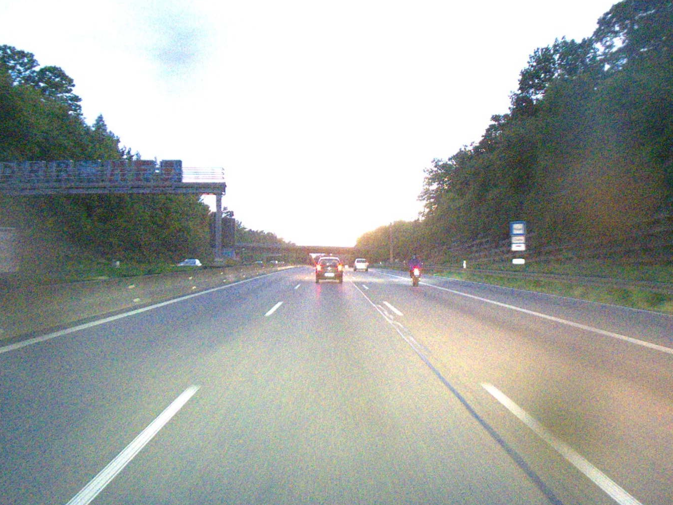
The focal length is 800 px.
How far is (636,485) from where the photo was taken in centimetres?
540

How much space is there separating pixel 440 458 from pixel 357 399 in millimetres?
2554

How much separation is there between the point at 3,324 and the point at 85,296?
5.28m

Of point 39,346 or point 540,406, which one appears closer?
point 540,406

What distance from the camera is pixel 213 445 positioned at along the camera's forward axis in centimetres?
646

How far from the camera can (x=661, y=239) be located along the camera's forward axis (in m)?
34.9

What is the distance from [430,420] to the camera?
24.2 feet

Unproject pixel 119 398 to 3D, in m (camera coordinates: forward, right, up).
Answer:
(8.50, -2.29, -1.47)

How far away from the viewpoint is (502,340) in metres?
14.4

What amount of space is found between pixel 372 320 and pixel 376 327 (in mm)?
1901

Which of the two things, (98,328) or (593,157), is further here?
(593,157)

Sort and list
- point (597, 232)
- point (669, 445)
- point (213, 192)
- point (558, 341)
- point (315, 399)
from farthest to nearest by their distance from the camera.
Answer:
point (213, 192) → point (597, 232) → point (558, 341) → point (315, 399) → point (669, 445)

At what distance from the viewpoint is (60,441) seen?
6599 millimetres

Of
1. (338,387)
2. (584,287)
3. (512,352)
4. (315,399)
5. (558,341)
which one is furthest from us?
(584,287)

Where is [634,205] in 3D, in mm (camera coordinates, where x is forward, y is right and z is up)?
(38341, 14321, 2147)

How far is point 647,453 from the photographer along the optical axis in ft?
20.5

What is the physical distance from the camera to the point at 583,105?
169 ft

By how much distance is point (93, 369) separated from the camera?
35.1ft

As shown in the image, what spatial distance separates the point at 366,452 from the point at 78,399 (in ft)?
12.5

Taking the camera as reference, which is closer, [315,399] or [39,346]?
[315,399]

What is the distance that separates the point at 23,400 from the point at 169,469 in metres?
3.47

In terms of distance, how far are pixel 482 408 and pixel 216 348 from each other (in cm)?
614

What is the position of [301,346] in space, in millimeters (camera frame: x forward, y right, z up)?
(13339, -579, -1489)
